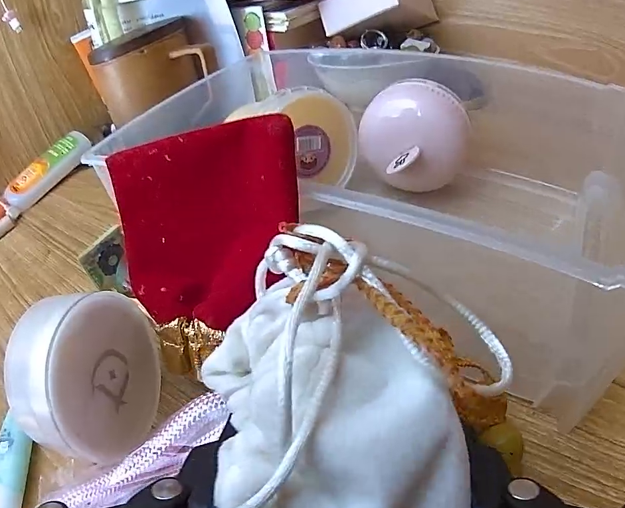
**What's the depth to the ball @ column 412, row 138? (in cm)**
20 centimeters

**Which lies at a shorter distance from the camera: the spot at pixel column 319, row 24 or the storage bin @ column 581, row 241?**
The storage bin @ column 581, row 241

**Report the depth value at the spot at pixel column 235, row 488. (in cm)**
7 centimeters

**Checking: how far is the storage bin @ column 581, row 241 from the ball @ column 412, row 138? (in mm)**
104 millimeters

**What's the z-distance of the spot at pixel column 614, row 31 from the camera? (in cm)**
22 centimeters

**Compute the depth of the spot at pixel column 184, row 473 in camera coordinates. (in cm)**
8 centimeters

